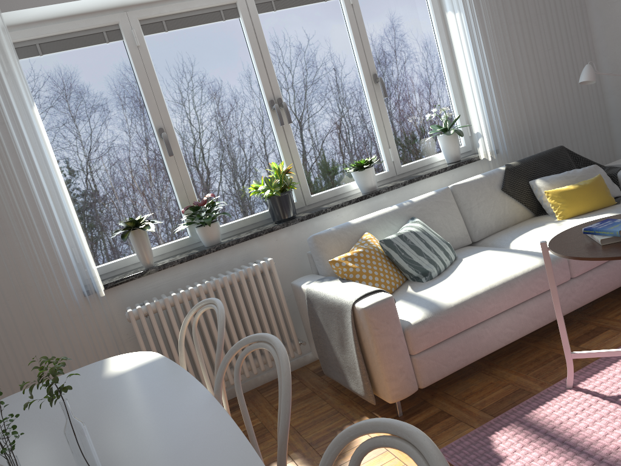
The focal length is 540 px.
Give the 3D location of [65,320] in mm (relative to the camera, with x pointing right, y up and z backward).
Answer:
(-1320, -419, -2901)

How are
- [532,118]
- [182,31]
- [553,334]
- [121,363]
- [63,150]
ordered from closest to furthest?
[121,363] < [553,334] < [63,150] < [182,31] < [532,118]

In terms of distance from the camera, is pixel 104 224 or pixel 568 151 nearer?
pixel 104 224

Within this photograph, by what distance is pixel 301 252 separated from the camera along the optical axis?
349 cm

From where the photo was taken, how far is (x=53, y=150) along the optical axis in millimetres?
3140

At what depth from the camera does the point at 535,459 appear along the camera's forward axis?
199cm

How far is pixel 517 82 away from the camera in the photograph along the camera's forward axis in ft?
13.1

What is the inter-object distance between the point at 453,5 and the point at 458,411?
275 cm

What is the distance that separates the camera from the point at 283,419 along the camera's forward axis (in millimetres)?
1151

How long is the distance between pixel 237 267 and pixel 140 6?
169 centimetres

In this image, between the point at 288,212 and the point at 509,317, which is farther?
the point at 288,212

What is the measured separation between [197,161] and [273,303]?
1.05 m

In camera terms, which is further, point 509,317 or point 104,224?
point 104,224

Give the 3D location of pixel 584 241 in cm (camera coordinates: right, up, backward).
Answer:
(110, 0, -215)

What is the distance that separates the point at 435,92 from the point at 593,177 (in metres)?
1.29

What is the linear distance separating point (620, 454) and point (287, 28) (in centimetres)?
307

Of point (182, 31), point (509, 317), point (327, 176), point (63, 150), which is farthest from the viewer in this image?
point (327, 176)

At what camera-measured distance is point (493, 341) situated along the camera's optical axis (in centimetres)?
267

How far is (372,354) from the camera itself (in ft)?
8.14

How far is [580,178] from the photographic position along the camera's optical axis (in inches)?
140

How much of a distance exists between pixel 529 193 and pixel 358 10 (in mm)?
1745

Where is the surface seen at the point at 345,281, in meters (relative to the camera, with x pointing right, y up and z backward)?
(0.19, -0.21, -2.85)

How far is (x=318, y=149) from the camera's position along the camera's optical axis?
378cm
